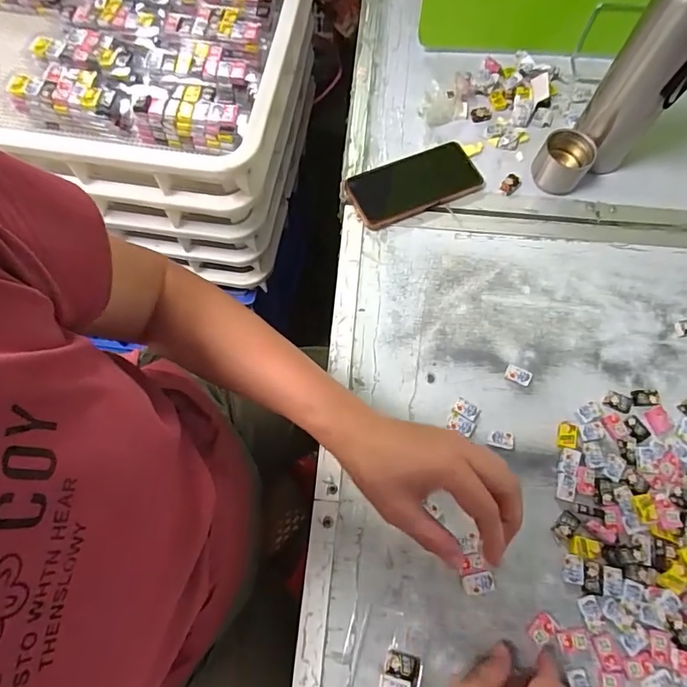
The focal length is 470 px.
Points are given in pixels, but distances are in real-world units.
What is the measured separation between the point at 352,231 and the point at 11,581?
1.555 feet

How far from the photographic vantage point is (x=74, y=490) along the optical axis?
0.234m

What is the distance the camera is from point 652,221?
0.589 meters

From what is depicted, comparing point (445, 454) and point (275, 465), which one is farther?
point (275, 465)

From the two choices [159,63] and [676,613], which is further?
[159,63]

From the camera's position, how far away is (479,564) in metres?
0.437

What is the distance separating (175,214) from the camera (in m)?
0.619

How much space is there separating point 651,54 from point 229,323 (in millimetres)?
509

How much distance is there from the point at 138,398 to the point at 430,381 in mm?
310

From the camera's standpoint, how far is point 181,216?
625 mm

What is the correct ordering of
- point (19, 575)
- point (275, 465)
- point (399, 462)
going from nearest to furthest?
point (19, 575) → point (399, 462) → point (275, 465)

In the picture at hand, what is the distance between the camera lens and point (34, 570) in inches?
8.34

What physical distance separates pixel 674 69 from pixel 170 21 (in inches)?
22.65

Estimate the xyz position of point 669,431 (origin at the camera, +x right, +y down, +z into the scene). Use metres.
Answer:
(0.339, 0.092, 0.487)

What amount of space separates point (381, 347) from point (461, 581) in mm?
246

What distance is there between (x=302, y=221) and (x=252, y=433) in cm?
86.9

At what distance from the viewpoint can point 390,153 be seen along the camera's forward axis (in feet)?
2.031

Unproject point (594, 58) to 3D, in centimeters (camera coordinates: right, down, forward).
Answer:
(35.9, -40.8, 66.9)

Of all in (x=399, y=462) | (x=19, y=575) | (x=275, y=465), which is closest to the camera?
(x=19, y=575)

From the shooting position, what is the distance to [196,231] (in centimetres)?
62.9

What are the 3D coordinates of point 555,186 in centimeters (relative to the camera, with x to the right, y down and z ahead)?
(26.9, -19.9, 59.3)

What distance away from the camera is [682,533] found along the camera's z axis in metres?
0.443
